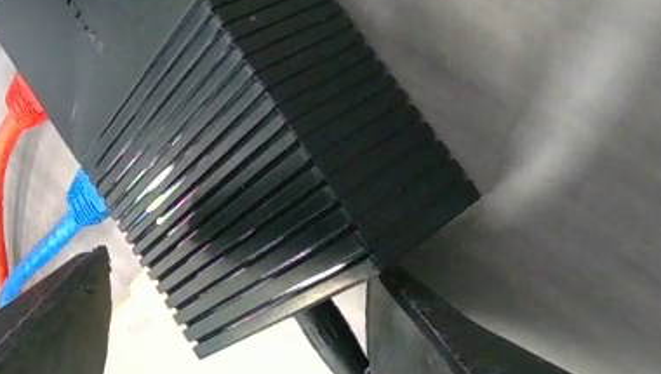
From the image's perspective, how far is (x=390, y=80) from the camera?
126 mm

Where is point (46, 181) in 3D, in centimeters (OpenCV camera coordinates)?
(-9.2, -0.2, 23.3)

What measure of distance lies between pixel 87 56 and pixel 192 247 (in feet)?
0.135

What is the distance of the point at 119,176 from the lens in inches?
5.78

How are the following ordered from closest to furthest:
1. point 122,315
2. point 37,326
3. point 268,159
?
point 37,326 → point 268,159 → point 122,315

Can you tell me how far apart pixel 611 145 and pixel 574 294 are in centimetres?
2.8

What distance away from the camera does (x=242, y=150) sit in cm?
12.2

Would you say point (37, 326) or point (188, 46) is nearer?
point (37, 326)

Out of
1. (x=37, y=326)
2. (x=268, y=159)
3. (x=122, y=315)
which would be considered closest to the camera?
(x=37, y=326)

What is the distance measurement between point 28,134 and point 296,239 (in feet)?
0.461

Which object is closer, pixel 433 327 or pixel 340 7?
pixel 433 327

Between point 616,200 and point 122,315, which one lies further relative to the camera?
point 122,315

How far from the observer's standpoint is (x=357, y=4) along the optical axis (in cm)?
12.8

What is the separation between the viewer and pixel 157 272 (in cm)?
15.2

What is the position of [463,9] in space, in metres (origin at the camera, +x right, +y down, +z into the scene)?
(0.020, -0.027, 0.116)

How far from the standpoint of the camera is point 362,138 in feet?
0.393

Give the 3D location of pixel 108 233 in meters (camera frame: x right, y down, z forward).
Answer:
(-0.067, 0.014, 0.221)

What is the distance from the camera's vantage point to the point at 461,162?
0.129m

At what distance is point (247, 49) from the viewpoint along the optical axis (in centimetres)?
11.5

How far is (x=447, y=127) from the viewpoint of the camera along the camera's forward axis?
0.128 m

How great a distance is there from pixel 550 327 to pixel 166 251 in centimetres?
7.2
